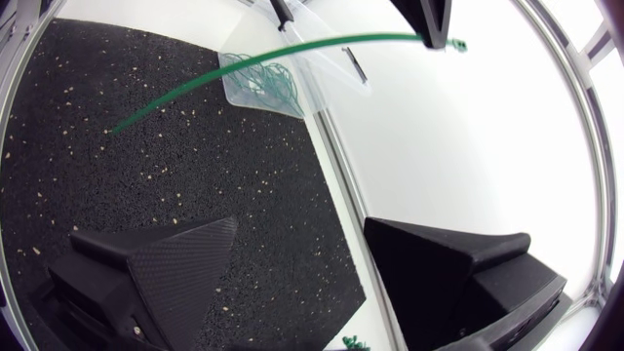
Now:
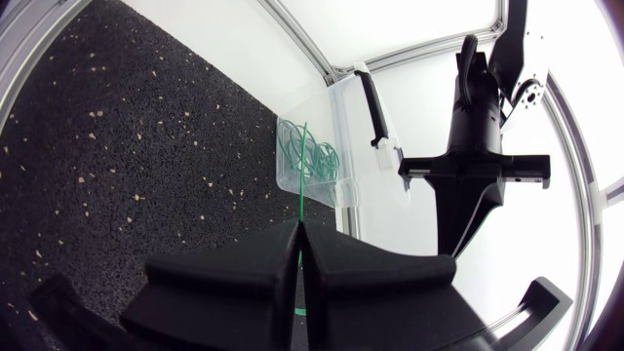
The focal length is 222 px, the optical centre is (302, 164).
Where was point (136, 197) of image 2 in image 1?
[105, 131]
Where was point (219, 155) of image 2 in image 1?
[167, 89]
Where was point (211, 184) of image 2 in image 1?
[163, 110]
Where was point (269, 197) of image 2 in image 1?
[222, 113]
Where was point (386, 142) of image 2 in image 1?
[292, 24]
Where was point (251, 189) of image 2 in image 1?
[202, 109]
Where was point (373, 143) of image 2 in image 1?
[280, 28]
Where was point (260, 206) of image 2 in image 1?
[215, 120]
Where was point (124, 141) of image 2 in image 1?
[91, 99]
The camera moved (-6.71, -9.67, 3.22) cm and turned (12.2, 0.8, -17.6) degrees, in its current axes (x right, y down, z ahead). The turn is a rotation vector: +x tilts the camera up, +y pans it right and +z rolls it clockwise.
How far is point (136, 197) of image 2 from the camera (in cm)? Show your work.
Same point in image 1: (105, 131)
Lens distortion: too large to triangulate
Depth by eye ≈ 15.6 cm
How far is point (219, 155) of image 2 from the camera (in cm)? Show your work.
Same point in image 1: (167, 89)
Lens distortion: too large to triangulate
Depth by eye ≈ 25.8 cm
